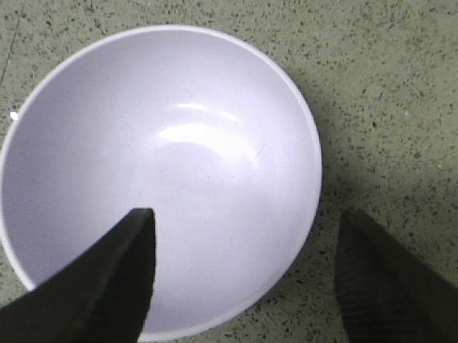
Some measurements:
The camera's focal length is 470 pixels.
<question>hmm, the bowl located at (166, 132)... left of my hand or right?
[A] right
[B] left</question>
<answer>[B] left</answer>
<question>how much further forward from the jaw tips to the bowl located at (166, 132)
[A] 125 mm
[B] 57 mm</question>
<answer>[A] 125 mm</answer>
